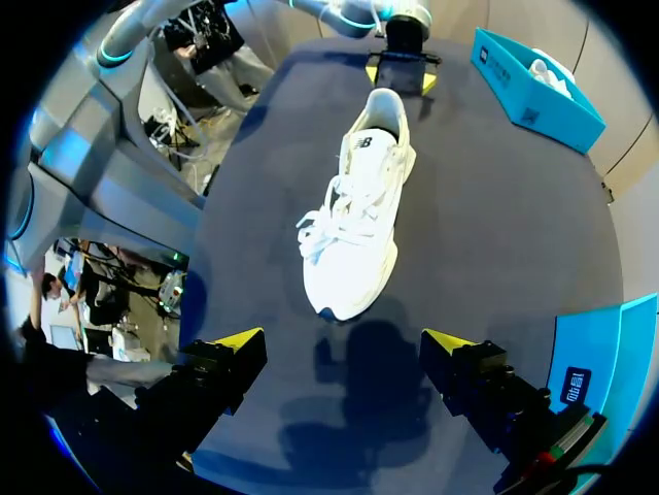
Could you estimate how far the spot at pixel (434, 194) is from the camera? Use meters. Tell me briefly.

The distance from the camera to the spot at pixel (434, 194) is 0.29 m.

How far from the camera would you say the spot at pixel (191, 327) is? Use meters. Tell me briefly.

The camera is separated from the spot at pixel (191, 327) by 0.30 m.

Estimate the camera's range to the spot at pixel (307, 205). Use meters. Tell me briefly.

The z-distance from the camera to the spot at pixel (307, 205) is 0.32 m.

